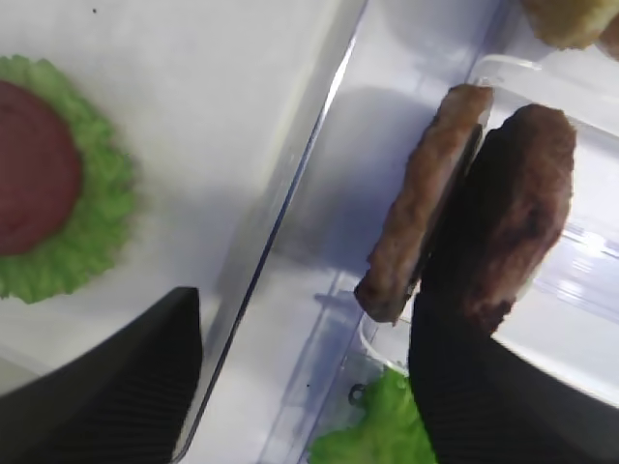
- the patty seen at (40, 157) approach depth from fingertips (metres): 0.105
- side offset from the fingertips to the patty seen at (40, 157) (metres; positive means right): -0.121
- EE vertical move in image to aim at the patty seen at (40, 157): up
